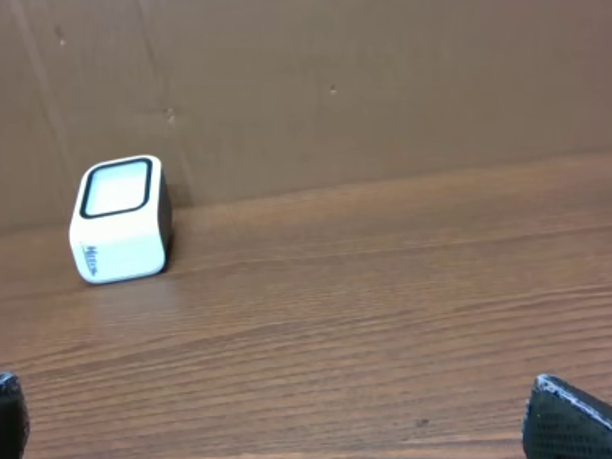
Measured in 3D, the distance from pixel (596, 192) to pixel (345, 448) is 15.0 in.
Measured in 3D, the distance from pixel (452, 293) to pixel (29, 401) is 13.1 in.
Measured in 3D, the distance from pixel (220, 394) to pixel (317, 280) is 5.6 in.
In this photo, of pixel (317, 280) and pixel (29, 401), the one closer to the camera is pixel (29, 401).
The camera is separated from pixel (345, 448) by 11.9 in.
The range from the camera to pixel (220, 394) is 13.9 in.
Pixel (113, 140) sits 24.0 in from the camera.
